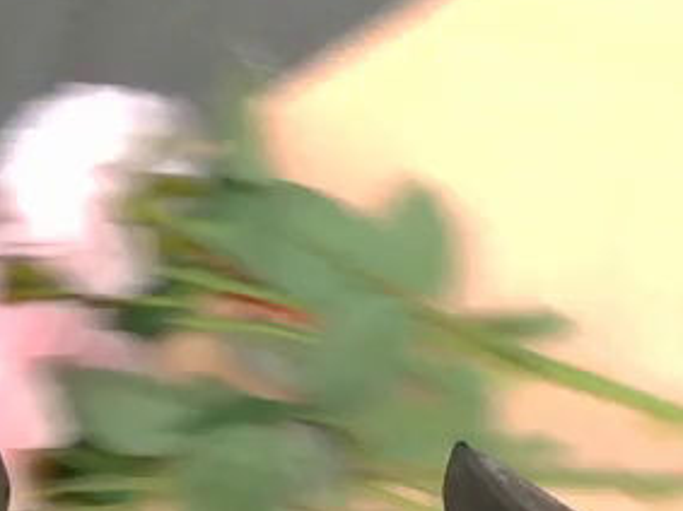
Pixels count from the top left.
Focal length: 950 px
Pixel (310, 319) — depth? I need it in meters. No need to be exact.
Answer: 0.31 meters.
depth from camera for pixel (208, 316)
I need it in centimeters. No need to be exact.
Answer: 31 centimeters.
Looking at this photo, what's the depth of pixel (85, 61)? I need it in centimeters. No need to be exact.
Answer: 38 centimeters.
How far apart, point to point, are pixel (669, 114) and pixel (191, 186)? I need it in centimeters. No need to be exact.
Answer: 18 centimeters.
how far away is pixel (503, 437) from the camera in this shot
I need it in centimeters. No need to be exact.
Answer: 29 centimeters.
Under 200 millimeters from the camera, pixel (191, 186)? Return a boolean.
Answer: False
